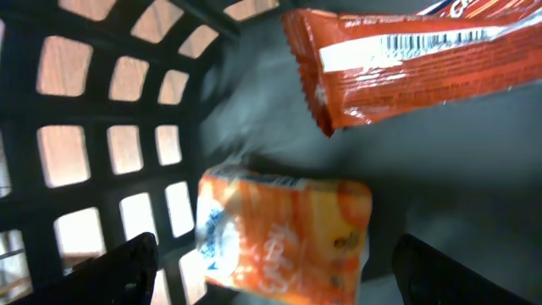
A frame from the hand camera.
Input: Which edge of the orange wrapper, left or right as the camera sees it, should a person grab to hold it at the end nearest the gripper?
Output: left
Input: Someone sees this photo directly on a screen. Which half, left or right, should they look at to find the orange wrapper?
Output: right
